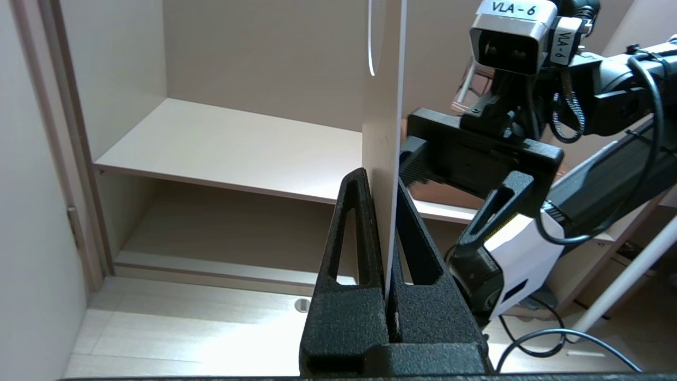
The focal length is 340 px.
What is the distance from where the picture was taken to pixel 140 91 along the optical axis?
1005 millimetres

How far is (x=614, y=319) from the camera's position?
1428 millimetres

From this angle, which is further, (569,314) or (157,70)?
(569,314)

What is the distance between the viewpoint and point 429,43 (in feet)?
3.874

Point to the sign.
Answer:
(381, 127)

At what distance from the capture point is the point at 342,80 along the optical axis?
1.252 metres

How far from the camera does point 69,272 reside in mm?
820

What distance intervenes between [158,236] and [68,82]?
54.8cm

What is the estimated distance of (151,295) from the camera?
1021 millimetres

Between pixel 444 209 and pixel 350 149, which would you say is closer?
pixel 444 209

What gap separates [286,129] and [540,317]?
1.203 meters

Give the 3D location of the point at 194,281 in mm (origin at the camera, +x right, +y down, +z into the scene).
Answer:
(-452, 265, 1078)

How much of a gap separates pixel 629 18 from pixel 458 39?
0.560m

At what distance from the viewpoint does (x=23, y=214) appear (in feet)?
2.034

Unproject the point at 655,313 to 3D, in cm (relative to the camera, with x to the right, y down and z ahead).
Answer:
(143.0, 52.4, 155.2)

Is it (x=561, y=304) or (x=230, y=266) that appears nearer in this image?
(x=230, y=266)

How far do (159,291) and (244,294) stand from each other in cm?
24.6

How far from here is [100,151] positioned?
84.5 cm
